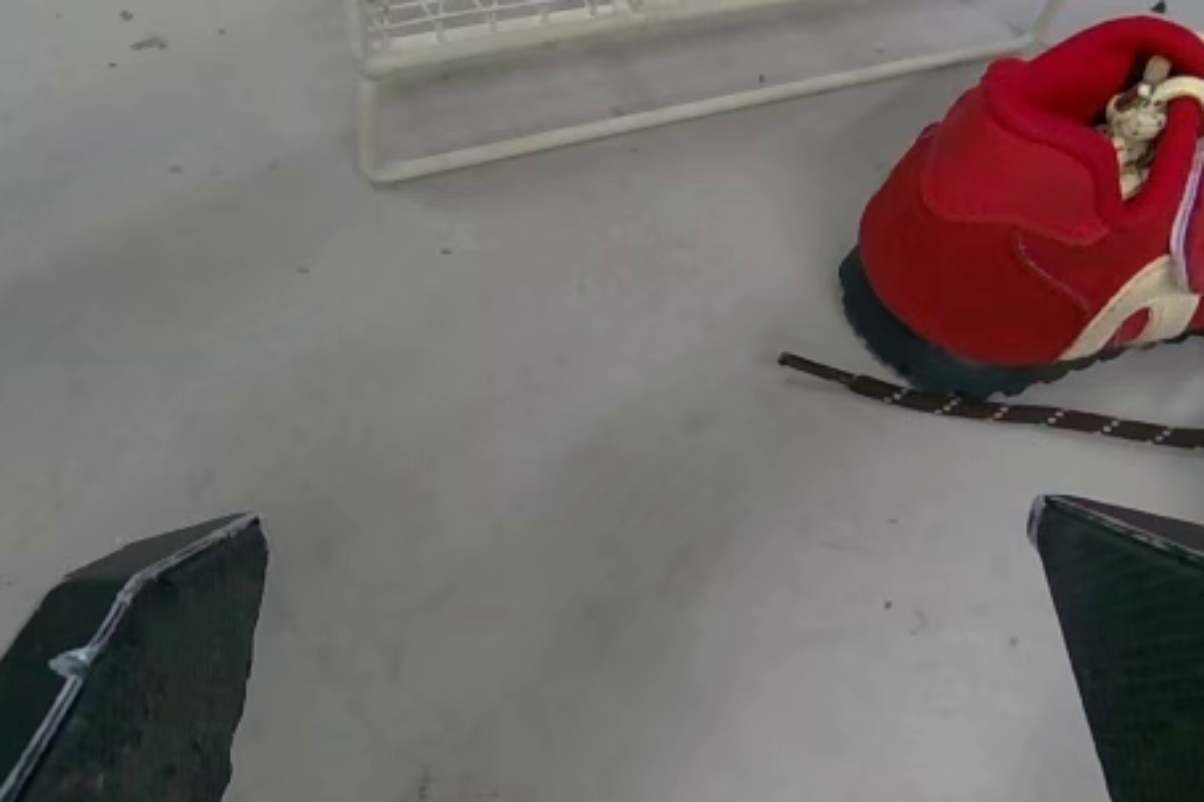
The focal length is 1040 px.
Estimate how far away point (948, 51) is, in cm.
29.9
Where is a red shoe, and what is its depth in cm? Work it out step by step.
Pixel: (1131, 186)
Endpoints: (1082, 33), (1154, 343)
Apparent span = √((1154 - 1082)² + (343 - 33)²) = 318 px
Physical span ≈ 6.9 cm
Depth = focal length · physical span / apparent span = 1040 · 6.9 / 318 = 22.6 cm
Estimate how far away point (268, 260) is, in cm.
22.0
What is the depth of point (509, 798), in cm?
16.4
